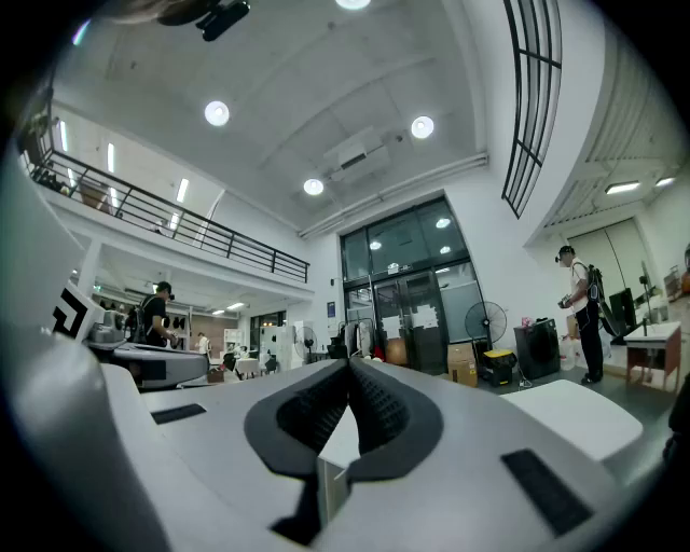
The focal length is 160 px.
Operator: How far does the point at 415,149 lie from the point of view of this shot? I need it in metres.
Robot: Around 4.09 metres
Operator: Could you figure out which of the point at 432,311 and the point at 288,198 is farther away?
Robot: The point at 288,198
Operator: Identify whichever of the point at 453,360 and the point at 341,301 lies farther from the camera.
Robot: The point at 341,301
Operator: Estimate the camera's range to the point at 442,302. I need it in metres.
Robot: Around 3.92 metres
